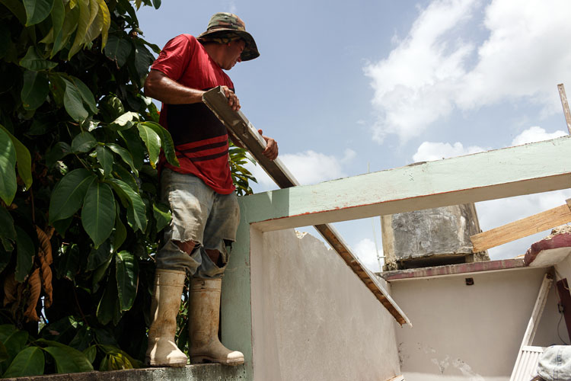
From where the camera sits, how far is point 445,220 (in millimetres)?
7199

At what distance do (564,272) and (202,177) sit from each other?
5.17 metres

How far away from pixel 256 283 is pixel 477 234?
18.3 feet

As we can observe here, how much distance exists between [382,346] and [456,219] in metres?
2.94

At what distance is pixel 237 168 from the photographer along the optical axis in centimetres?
281

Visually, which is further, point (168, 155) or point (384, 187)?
point (384, 187)

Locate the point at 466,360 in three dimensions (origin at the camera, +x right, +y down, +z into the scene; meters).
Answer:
(2.36, 2.21, 6.13)

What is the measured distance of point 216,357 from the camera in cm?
190

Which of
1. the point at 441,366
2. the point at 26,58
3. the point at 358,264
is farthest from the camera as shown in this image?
the point at 441,366

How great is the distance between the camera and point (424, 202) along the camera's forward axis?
2092 millimetres

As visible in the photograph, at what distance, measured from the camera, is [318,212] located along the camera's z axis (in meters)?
2.15

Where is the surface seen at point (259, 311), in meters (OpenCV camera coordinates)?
(-0.12, 0.58, 2.25)

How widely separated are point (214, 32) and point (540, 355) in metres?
5.26

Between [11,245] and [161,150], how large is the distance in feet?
2.56

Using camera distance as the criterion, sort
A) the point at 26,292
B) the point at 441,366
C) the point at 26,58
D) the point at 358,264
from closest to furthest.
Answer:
1. the point at 26,58
2. the point at 26,292
3. the point at 358,264
4. the point at 441,366

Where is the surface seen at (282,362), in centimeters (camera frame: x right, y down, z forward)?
(-1, 96, 263)

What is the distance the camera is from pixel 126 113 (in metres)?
1.71

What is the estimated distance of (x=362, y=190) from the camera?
2.12 m

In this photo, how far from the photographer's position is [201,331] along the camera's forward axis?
6.30ft

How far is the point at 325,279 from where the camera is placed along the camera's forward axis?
3.59 meters

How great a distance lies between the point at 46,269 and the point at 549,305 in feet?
20.3

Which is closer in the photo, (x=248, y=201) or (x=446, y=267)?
(x=248, y=201)

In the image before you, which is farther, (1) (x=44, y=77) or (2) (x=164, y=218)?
(2) (x=164, y=218)
